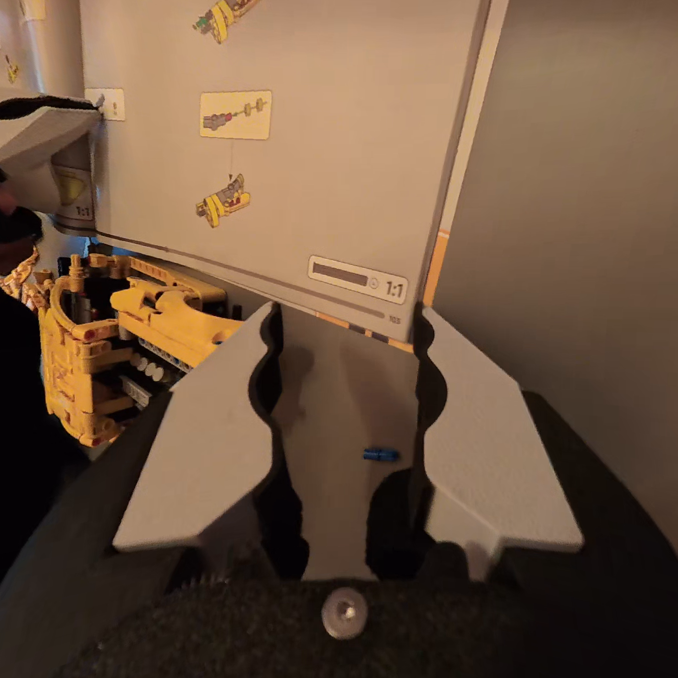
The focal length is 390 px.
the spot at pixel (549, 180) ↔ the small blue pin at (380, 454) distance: 0.126 meters
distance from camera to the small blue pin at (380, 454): 0.174 meters
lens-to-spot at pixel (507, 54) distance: 0.124 meters
